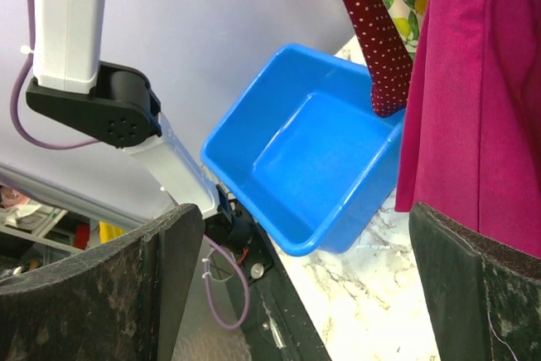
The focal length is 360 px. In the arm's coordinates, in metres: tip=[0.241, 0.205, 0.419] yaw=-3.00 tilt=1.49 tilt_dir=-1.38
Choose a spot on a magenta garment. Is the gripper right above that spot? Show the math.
Magenta garment: at (533, 49)
Spot straight below the gripper: (481, 343)
Error right in the picture ≈ 0.114 m
Error up in the picture ≈ 0.106 m
Picture right, in the arm's axes = (cos(yaw), sin(yaw)) = (cos(-3.00), sin(-3.00)) = (-0.990, -0.141)
Picture up, in the arm's axes = (-sin(yaw), cos(yaw)) = (0.141, -0.990)
Move = error right × picture right + error up × picture up = 0.114 × (-0.990, -0.141) + 0.106 × (0.141, -0.990) = (-0.098, -0.121) m
Target = tip + move = (0.241, 0.205) + (-0.098, -0.121) = (0.143, 0.084) m
Distance to move = √((-0.098)² + (-0.121)²) = 0.156 m
Lined up (within 0.02 m)? 0.156 ≥ 0.02, so no
